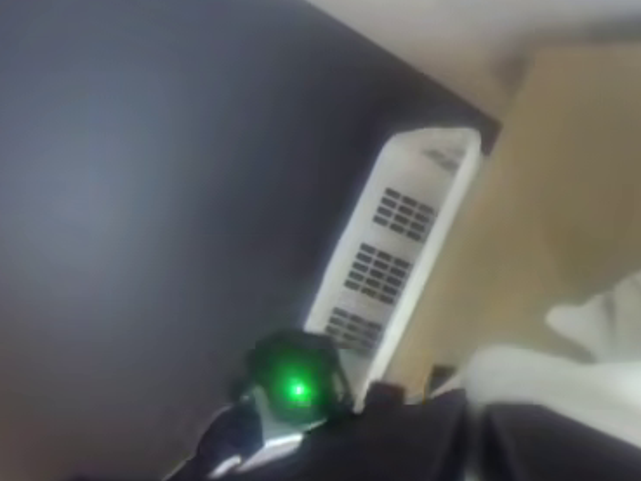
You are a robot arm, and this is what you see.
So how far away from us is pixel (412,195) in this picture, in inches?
roughly 48.8 in
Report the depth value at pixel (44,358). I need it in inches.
roughly 62.2 in
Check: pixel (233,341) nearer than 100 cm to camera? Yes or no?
no
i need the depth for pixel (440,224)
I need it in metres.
roughly 0.866 m
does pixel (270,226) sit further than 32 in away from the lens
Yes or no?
yes
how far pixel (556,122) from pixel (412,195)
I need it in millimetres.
roughly 521 mm
